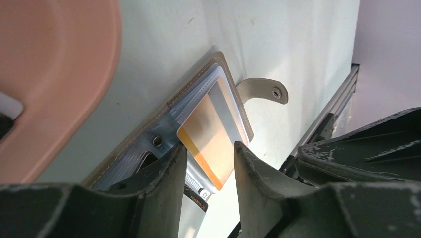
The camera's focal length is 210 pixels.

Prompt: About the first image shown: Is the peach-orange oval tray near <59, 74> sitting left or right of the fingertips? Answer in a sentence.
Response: Relative to the end effector, the peach-orange oval tray near <59, 74> falls on the left.

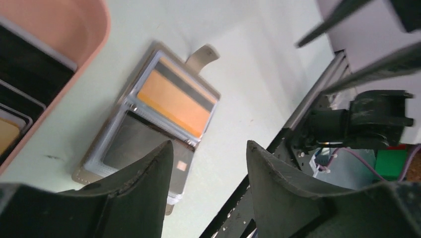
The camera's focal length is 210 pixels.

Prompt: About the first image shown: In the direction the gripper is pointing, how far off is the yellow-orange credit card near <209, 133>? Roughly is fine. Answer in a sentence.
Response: Looking down the gripper's axis, the fingertips are behind the yellow-orange credit card near <209, 133> by 12 millimeters.

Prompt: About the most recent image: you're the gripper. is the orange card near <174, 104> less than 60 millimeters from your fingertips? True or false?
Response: False.

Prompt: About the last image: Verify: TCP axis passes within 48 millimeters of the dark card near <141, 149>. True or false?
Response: False.

